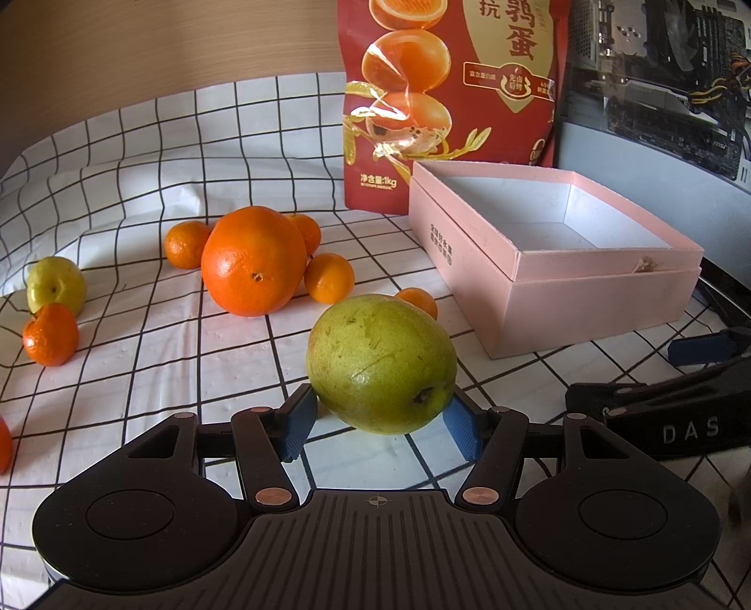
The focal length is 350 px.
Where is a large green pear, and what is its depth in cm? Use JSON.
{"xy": [380, 364], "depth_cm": 11.3}
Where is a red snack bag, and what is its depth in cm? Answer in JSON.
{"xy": [446, 94], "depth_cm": 29.1}
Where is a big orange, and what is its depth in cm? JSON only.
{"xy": [254, 261], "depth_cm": 18.2}
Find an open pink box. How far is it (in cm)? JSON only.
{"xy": [592, 301], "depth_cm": 17.7}
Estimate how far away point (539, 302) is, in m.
0.17
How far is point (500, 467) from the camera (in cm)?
6.9
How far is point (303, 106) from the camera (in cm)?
34.6
